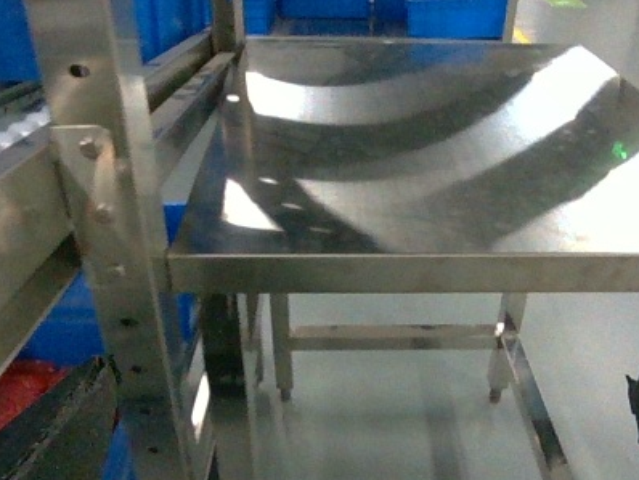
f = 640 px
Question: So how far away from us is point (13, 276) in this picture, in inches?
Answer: That's 14 in.

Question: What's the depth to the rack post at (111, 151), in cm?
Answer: The depth is 40 cm.

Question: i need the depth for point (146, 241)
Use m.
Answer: It's roughly 0.44 m from the lens.

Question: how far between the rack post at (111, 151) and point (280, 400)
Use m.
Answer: Close to 1.18 m.

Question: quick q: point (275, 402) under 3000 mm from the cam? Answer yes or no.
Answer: yes

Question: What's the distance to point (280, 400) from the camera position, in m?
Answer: Roughly 1.50 m from the viewpoint.

